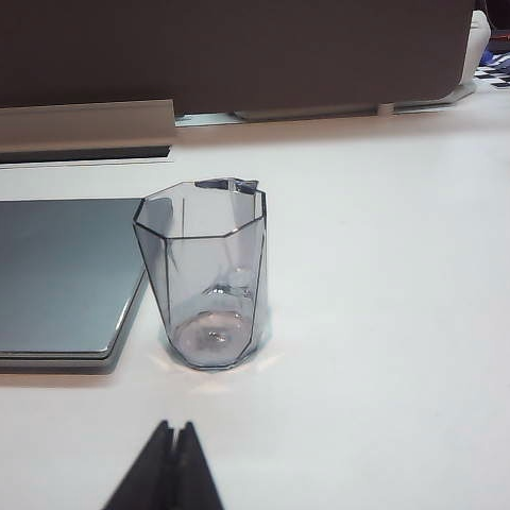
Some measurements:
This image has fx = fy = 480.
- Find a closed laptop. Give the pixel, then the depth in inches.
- <5, 278>, 15.2 inches
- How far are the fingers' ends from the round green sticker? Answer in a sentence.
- The camera can't see the round green sticker from here.
